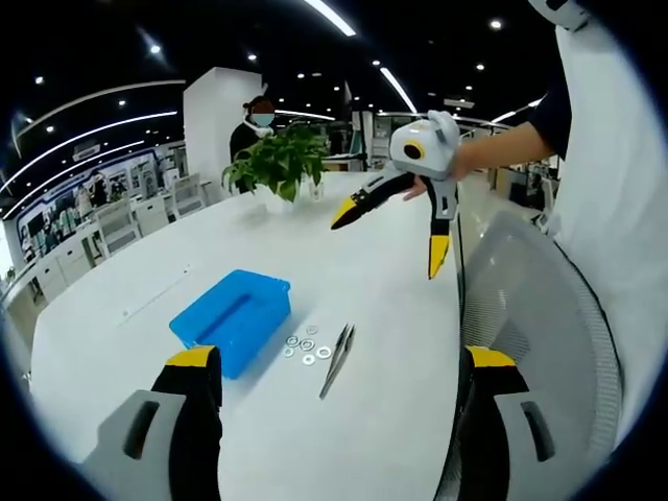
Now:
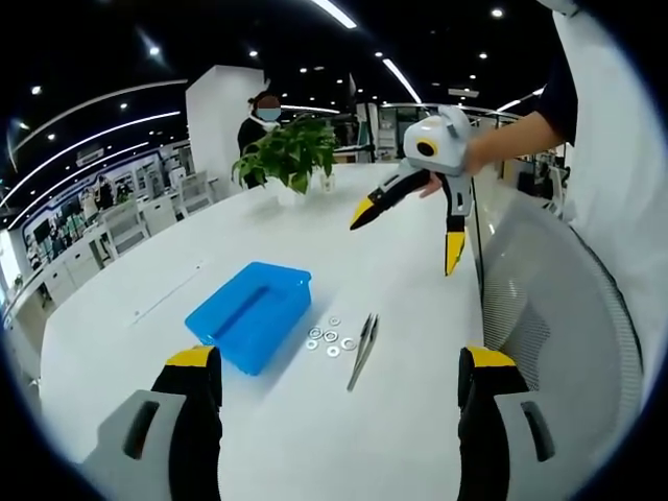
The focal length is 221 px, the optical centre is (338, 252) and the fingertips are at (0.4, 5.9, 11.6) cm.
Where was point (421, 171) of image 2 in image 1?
[405, 174]
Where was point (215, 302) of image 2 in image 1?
[198, 307]
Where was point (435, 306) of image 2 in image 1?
[414, 316]
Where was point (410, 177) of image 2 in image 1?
[395, 180]
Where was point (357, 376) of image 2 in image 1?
[330, 384]
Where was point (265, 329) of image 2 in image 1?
[243, 335]
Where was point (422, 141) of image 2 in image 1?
[409, 144]
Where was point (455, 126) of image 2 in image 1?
[443, 131]
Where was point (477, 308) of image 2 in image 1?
[457, 320]
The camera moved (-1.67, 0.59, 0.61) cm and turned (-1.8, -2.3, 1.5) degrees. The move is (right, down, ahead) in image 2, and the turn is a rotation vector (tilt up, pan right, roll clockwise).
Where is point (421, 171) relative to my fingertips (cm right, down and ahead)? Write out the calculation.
In image 1: (405, 174)
Lens distortion: too large to triangulate
Depth ≈ 26.8 cm
Right of the camera ≈ 11.1 cm
Down from the camera ≈ -10.8 cm
From the fingertips = (right, down, depth) - fingertips = (11.1, -10.8, 26.8) - (0.4, 5.9, 11.6) = (10.7, -16.7, 15.2) cm
Between the fingers? no
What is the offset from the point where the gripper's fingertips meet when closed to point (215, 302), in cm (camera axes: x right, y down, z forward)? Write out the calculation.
In image 1: (198, 307)
Lens distortion: too large to triangulate
Depth ≈ 28.5 cm
Right of the camera ≈ -18.2 cm
Down from the camera ≈ 7.4 cm
From the fingertips = (right, down, depth) - fingertips = (-18.2, 7.4, 28.5) - (0.4, 5.9, 11.6) = (-18.6, 1.5, 16.9) cm
Between the fingers? no
